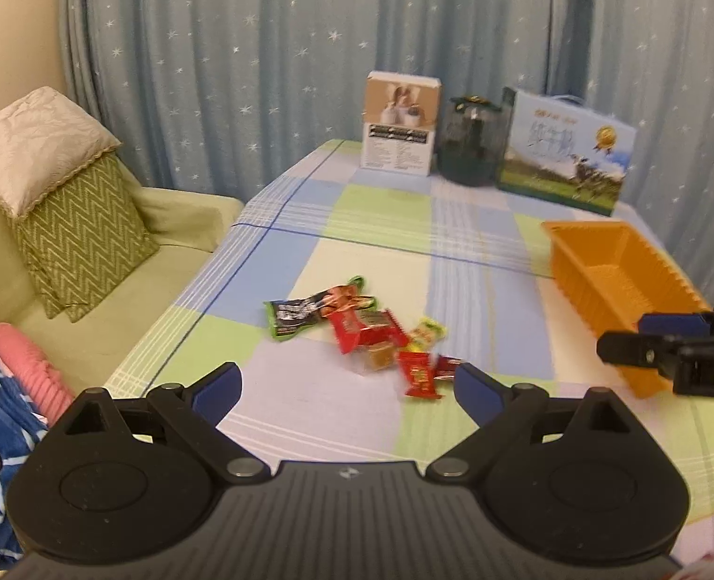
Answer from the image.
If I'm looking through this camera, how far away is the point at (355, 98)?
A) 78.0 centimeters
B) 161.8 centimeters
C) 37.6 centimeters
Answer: A
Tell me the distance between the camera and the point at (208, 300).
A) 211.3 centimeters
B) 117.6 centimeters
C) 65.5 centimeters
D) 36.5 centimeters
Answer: D
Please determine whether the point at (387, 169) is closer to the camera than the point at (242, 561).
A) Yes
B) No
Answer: B
